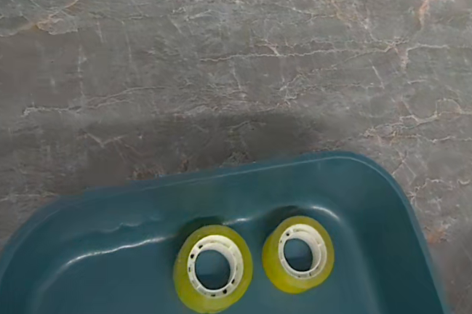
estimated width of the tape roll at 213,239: 49 mm
